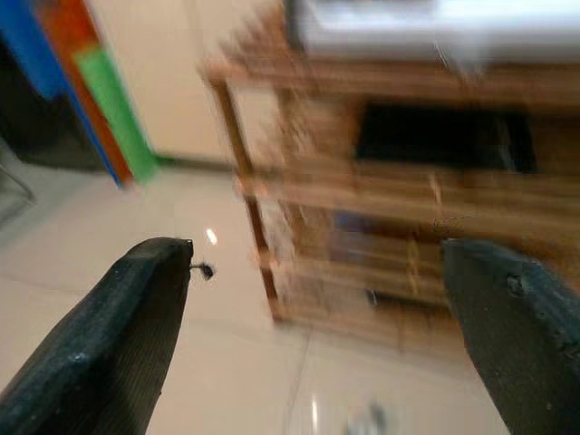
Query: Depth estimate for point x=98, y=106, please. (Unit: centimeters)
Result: 108.4 cm
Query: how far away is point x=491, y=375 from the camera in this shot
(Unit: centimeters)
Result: 7.8 cm
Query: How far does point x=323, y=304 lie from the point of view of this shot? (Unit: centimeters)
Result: 86.8 cm
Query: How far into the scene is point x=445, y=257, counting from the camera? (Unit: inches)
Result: 4.0 in
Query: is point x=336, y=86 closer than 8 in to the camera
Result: no
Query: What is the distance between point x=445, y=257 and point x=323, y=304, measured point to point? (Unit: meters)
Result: 0.796 m
